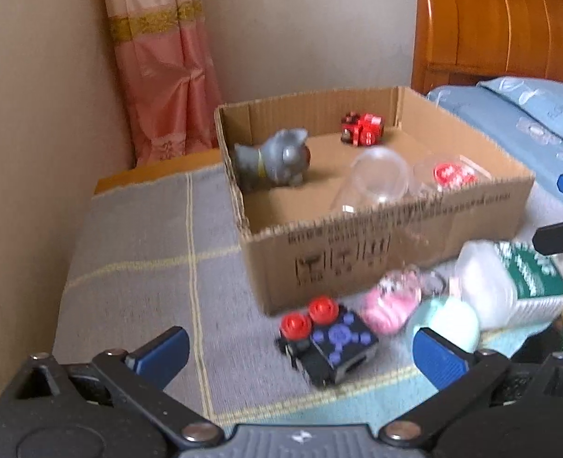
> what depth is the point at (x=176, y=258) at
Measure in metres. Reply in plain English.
Looking through the camera, the point at (x=176, y=258) is about 0.298m away.
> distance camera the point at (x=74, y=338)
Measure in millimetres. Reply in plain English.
The point at (x=74, y=338) is at a depth of 231mm.
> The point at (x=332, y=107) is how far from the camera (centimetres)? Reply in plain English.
The estimated depth of the point at (x=332, y=107) from the camera is 42.0cm.
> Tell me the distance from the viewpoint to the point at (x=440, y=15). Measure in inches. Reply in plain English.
From the viewpoint of this photo, the point at (x=440, y=15) is 33.6in away.
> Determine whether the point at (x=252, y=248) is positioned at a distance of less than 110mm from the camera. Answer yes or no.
no
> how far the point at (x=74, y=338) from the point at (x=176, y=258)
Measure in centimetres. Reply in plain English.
Measured in 3D, the distance from the point at (x=74, y=338) to the point at (x=176, y=258) is 11.7cm.
